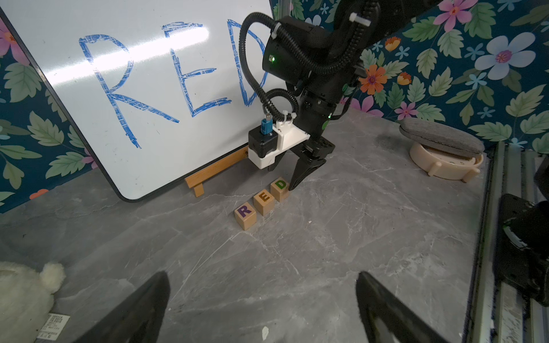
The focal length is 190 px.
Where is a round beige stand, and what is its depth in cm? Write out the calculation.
Pixel: (443, 165)
Edges: (442, 177), (447, 153)
Apparent span = √((447 − 442)² + (177 − 153)²) = 25 px
Real span ≈ 5.5 cm
Depth = focal length × real span / apparent span = 190 × 5.5 / 25 = 41.8 cm
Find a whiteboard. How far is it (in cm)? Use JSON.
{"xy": [138, 63], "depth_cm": 30.4}
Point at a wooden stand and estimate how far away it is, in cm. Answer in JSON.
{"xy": [195, 180], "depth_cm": 37.2}
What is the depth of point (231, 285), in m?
0.289
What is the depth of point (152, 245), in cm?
33.3
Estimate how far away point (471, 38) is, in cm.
46.1
